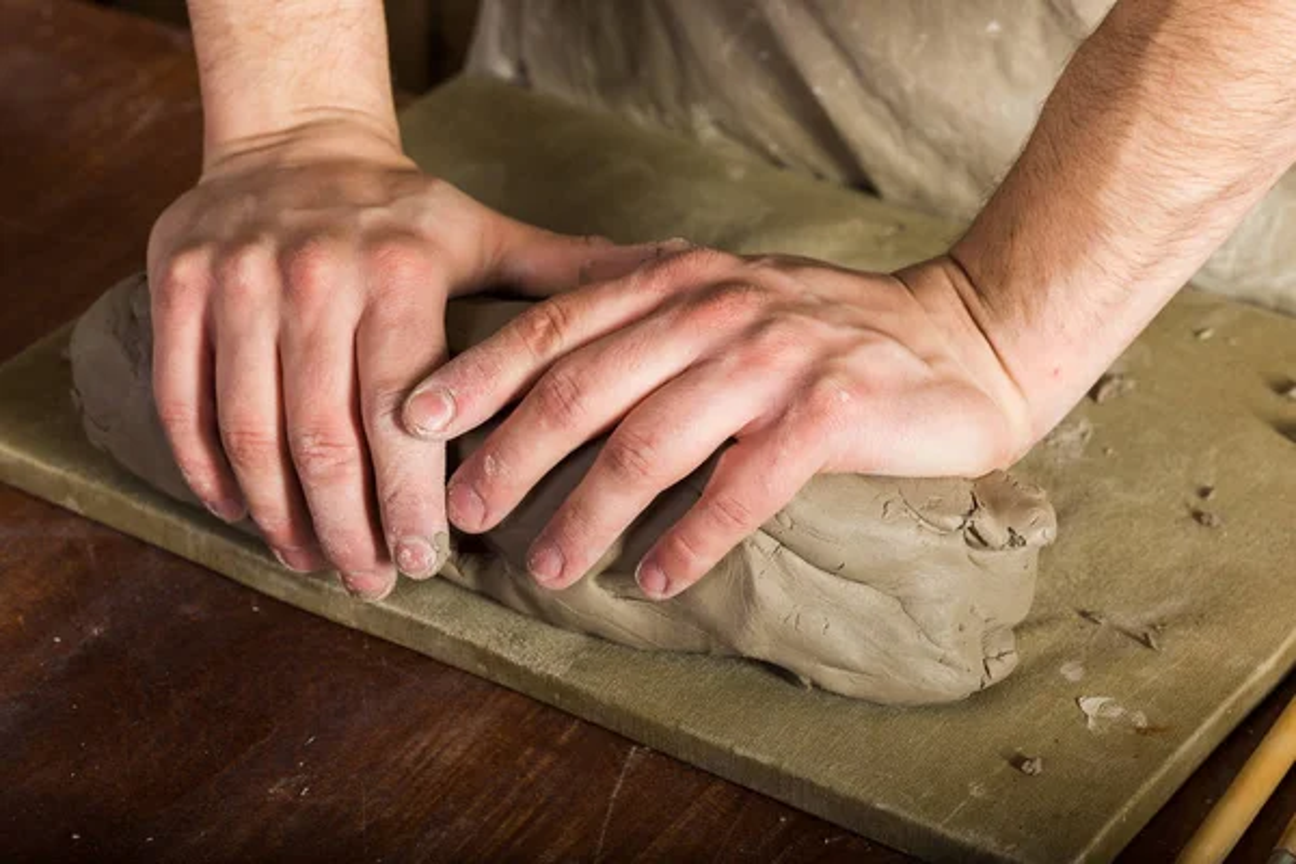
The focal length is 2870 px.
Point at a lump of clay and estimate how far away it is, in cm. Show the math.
Position in the image: (772, 597)
Opposite edges: (81, 389), (1014, 623)
Size in pixels = sqrt((1014 - 81)^2 + (623 - 389)^2) = 962 px
Real size ≈ 29.0 cm
Depth = focal length * real size / size in pixels = 2870 * 29.0 / 962 = 86.5 cm
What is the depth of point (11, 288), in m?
1.073
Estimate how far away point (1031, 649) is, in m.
0.894
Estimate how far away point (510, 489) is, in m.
0.856
